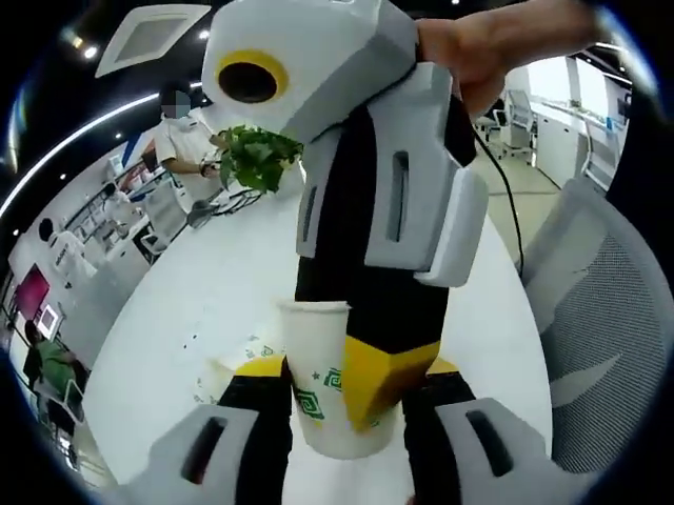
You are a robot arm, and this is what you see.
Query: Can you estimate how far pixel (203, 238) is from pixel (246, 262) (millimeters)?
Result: 368
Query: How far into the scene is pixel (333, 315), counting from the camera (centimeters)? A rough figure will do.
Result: 8
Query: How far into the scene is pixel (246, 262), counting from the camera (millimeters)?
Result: 513
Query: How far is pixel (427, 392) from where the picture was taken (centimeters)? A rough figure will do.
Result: 7
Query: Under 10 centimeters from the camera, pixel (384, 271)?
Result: Yes.
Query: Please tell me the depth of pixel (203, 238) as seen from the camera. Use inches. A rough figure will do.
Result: 29
